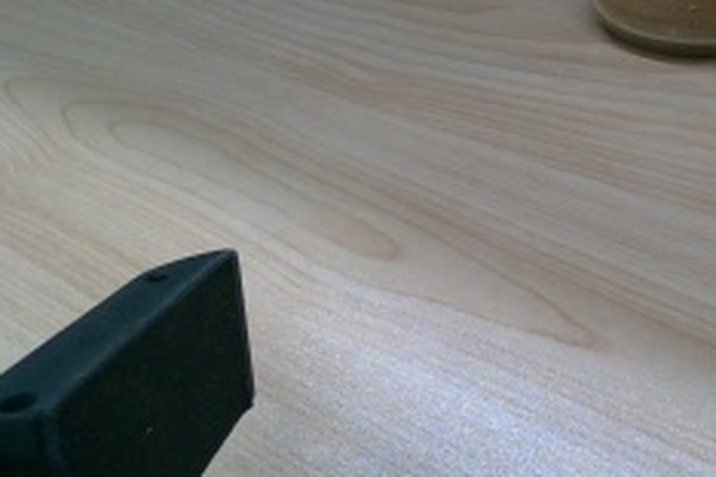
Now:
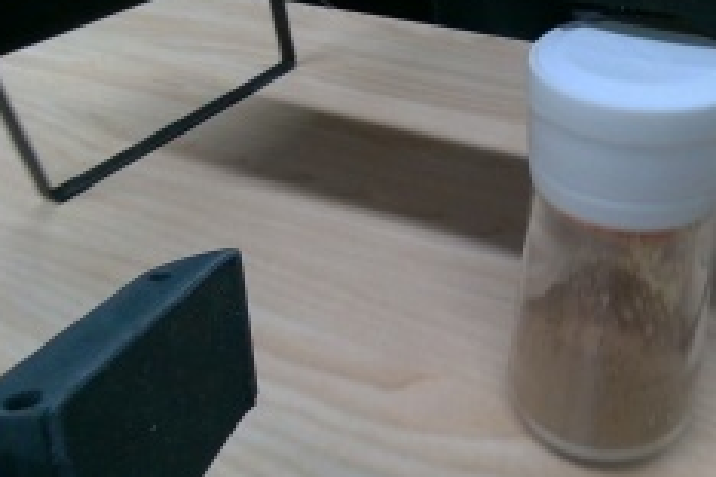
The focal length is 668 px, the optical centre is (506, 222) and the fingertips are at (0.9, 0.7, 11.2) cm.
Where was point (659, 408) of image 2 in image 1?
out of view
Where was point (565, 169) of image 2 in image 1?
out of view
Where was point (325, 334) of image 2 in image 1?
out of view
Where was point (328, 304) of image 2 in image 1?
out of view
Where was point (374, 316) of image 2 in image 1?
out of view
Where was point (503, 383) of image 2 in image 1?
[581, 11]
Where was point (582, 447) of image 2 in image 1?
[663, 31]
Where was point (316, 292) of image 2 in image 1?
out of view
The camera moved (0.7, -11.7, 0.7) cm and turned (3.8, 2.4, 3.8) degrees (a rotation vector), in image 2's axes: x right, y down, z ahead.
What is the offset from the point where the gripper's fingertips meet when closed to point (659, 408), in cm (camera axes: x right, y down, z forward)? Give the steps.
In image 1: out of view, so can't triangulate
Depth ≈ 25.3 cm
Right of the camera = (x - centre x) · depth / focal length = (659 - 506) · 25.3 / 668 = 5.8 cm
Down from the camera = (y - centre y) · depth / focal length = (408 - 222) · 25.3 / 668 = 7.0 cm
From the fingertips = (right, down, depth) - fingertips = (5.8, 7.0, 25.3) - (0.9, 0.7, 11.2) = (4.9, 6.3, 14.1) cm
If I closed now, would that point be between the fingertips? no
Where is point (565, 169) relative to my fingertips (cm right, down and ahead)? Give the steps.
In image 1: out of view, so can't triangulate
Depth ≈ 20.4 cm
Right of the camera = (x - centre x) · depth / focal length = (565 - 506) · 20.4 / 668 = 1.8 cm
Down from the camera = (y - centre y) · depth / focal length = (169 - 222) · 20.4 / 668 = -1.6 cm
From the fingertips = (right, down, depth) - fingertips = (1.8, -1.6, 20.4) - (0.9, 0.7, 11.2) = (0.9, -2.3, 9.2) cm
If I closed now, would that point be between the fingertips? no
